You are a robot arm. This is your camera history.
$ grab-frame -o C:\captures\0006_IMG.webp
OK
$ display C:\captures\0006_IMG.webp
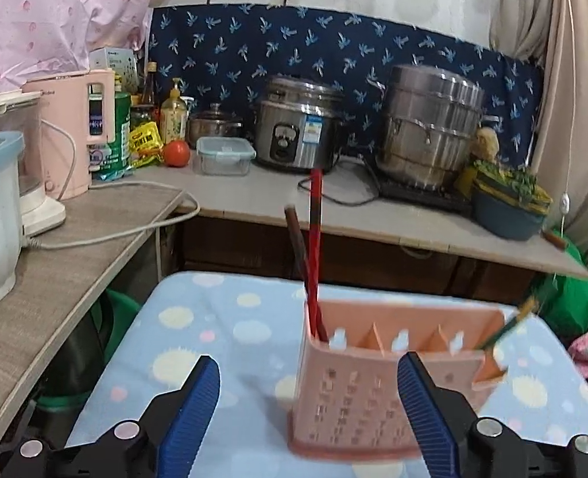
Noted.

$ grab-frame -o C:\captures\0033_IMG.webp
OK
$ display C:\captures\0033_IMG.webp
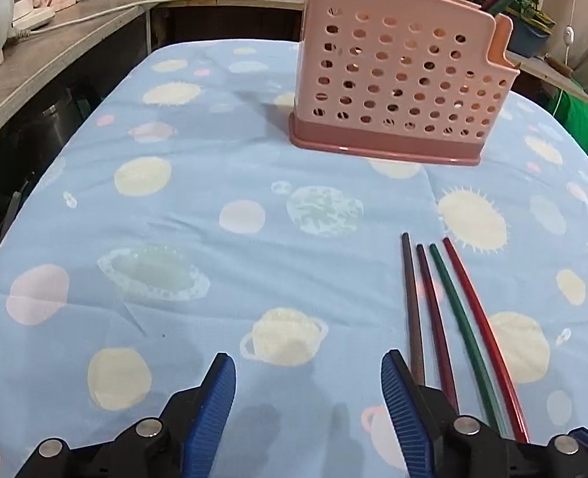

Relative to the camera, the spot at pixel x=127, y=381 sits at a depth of 15 centimetres.
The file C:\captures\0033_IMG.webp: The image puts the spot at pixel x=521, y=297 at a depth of 21 centimetres.
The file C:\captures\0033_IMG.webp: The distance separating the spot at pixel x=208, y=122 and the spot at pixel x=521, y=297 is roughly 29 centimetres.
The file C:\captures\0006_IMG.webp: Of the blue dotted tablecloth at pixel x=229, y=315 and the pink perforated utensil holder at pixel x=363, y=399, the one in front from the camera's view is the pink perforated utensil holder.
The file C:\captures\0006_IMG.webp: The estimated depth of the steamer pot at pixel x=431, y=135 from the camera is 81 centimetres.
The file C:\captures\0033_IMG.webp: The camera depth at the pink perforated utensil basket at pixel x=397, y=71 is 23 centimetres.
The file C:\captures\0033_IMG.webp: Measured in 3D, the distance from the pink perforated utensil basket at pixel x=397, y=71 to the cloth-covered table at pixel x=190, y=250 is 19 centimetres.
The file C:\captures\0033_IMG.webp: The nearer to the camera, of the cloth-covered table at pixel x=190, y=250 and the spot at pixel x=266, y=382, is the spot at pixel x=266, y=382.
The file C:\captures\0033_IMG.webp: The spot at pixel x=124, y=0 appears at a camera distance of 45 centimetres.
